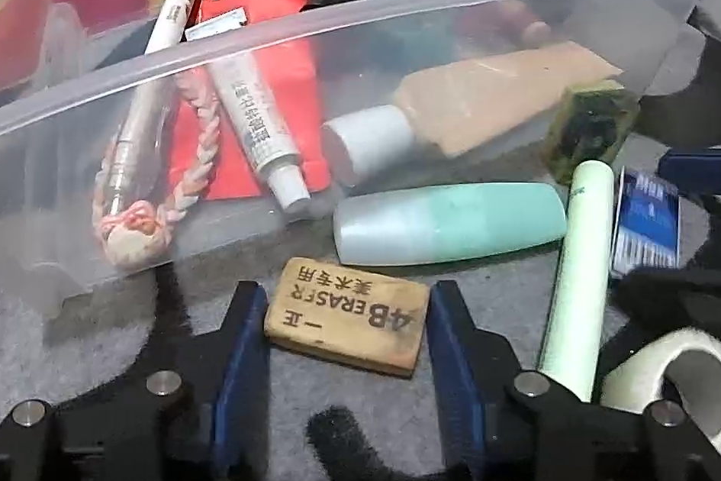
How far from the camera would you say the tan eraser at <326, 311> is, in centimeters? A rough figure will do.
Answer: The depth is 12 centimeters.
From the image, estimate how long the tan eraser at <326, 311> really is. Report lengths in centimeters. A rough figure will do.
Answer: Approximately 4 centimeters.
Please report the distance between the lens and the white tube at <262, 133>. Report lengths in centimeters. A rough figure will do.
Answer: Around 11 centimeters.
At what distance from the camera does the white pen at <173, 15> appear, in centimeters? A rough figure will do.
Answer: Looks like 16 centimeters.
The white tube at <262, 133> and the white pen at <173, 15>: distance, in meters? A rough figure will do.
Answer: About 0.09 meters apart.
